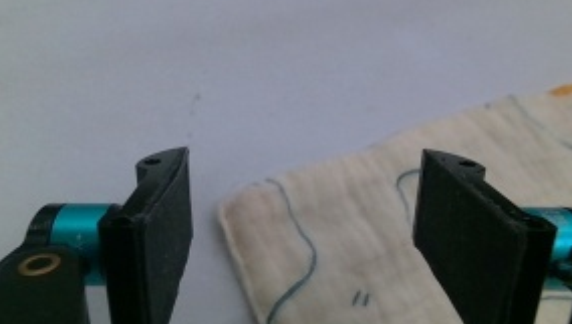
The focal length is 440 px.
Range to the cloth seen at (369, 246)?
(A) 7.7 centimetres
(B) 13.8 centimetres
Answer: B
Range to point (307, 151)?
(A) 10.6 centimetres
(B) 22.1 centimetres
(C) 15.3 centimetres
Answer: C
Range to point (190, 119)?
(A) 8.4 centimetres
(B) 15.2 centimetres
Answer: B
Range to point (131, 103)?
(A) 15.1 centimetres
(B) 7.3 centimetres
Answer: A
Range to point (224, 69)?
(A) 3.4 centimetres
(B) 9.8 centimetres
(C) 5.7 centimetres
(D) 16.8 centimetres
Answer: D
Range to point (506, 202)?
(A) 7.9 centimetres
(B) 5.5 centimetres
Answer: A
